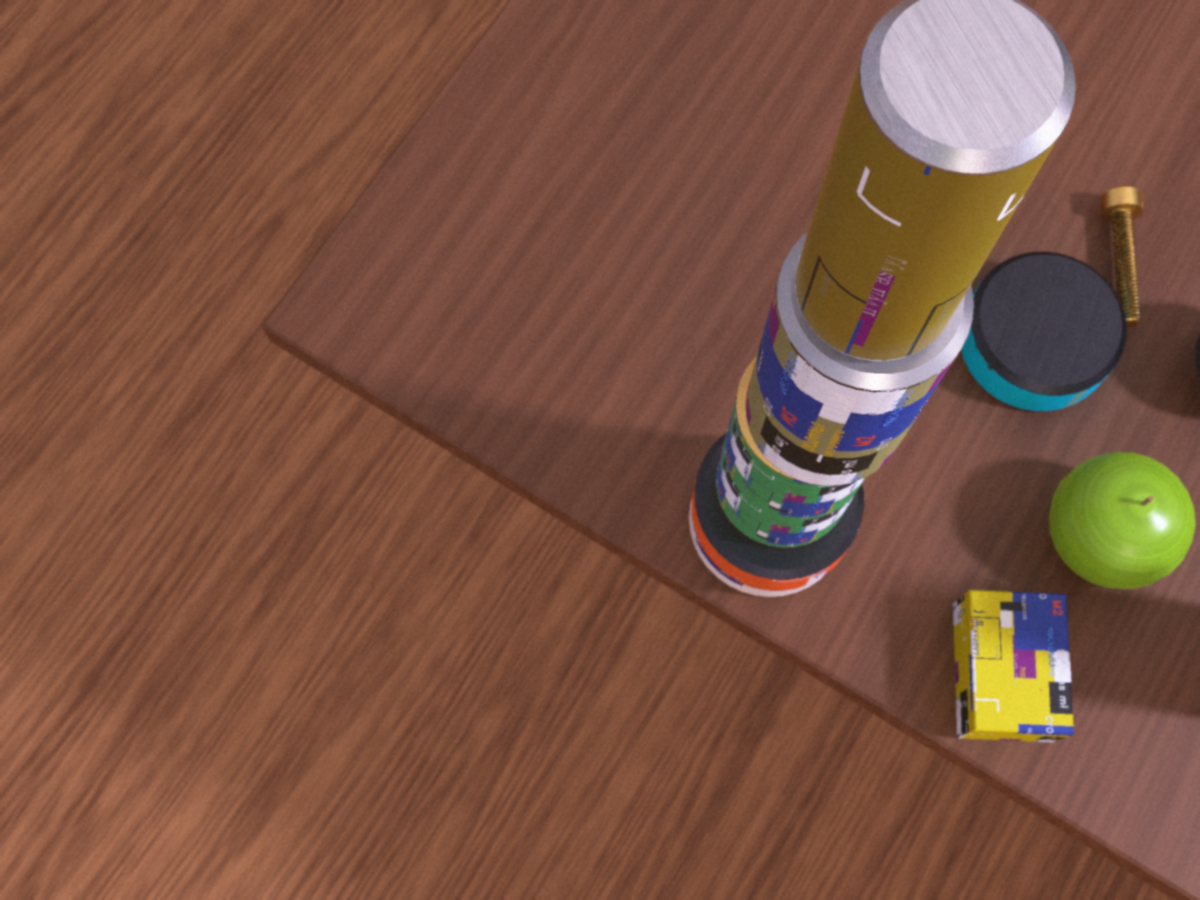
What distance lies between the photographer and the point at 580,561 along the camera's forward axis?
1.47 m

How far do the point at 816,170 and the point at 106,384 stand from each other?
3.148ft

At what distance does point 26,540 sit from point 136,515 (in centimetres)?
11.5

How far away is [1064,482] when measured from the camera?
742 millimetres

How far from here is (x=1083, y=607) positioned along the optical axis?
762mm

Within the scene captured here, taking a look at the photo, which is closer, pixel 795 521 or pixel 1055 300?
pixel 795 521

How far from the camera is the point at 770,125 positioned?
2.789 feet

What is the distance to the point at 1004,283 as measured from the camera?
78.0cm

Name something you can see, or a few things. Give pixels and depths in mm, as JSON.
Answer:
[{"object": "bolt", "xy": [1122, 217], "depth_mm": 813}, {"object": "can", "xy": [1044, 331], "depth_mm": 772}]

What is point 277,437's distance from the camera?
151.3 cm

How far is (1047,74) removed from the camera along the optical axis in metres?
0.35

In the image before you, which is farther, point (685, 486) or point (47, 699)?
point (47, 699)

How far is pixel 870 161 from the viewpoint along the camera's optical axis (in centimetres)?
36.2

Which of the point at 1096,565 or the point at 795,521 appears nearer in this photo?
the point at 795,521

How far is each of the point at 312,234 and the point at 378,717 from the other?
541mm

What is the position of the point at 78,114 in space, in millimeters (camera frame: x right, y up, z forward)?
(-598, 384, 1632)

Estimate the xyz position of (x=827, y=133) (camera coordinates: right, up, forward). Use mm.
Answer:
(136, 189, 848)

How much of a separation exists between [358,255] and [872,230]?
49.1 cm
